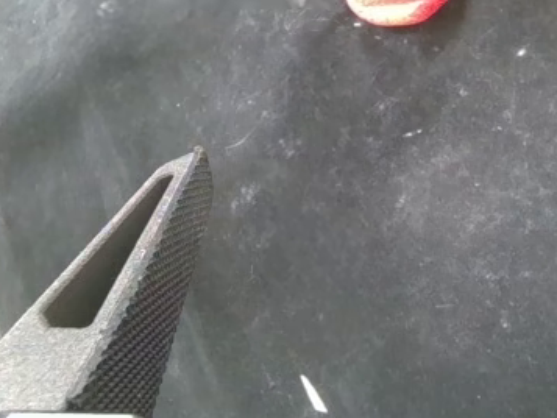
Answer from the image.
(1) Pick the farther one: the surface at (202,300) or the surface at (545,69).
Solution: surface at (202,300)
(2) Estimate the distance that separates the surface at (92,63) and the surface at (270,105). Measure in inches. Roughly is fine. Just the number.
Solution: 9
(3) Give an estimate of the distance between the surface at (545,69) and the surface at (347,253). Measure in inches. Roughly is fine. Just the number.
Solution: 6
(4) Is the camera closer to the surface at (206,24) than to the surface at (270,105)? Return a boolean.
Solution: false
